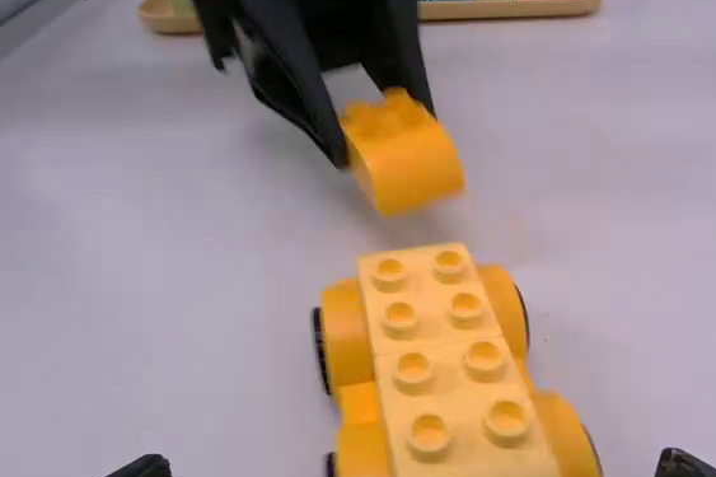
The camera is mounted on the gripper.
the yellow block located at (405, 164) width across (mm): 36
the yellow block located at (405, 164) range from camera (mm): 168
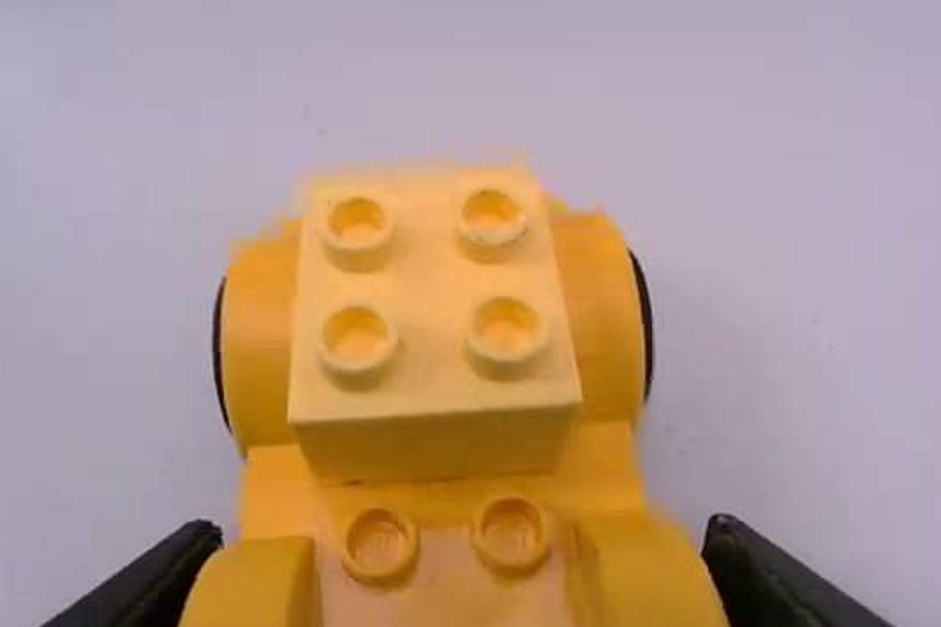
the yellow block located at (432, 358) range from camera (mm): 76
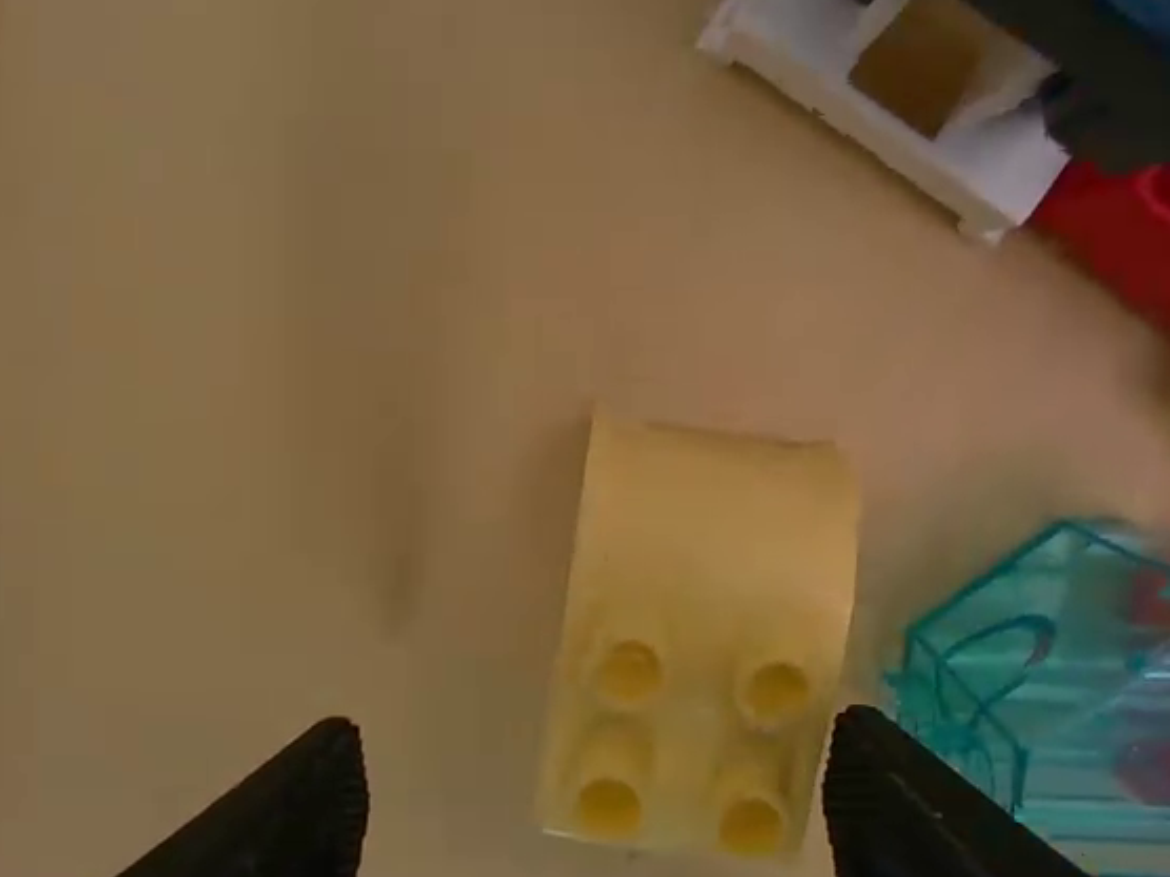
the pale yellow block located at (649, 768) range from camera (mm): 98
